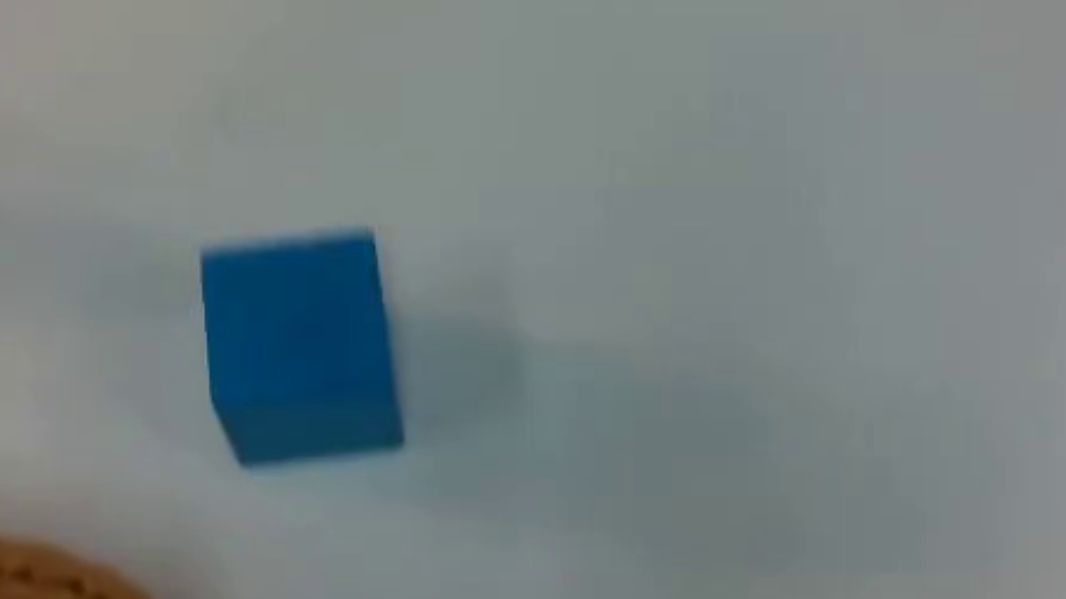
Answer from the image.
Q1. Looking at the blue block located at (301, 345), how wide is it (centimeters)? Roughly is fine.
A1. 5

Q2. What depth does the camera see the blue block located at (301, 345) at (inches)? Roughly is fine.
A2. 16

